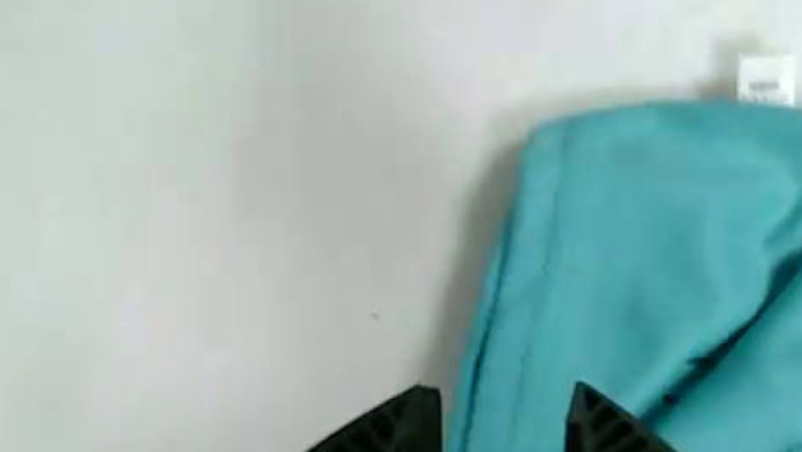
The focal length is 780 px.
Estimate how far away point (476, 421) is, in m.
0.21
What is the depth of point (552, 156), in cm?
21.0
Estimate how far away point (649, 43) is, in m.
0.22
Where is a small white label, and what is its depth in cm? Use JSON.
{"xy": [768, 80], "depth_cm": 20.8}
